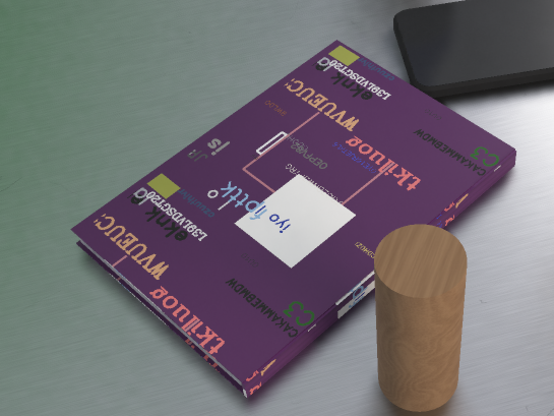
Operator: Distance from camera to the point at (x=290, y=308): does it exceed 1000 mm?
A) No B) Yes
Robot: A)
Operator: ok so the cylinder at (x=419, y=315) and the phone at (x=527, y=37), which one is further away from the camera in this shot
A) the phone B) the cylinder
Robot: A)
Operator: How much farther into the scene does the point at (x=41, y=108) lie than the point at (x=203, y=288)?
A) 207 mm B) 106 mm
Robot: B)
Operator: what is distance of the book at (x=289, y=210) to the camera
A) 508 mm B) 771 mm
Robot: A)
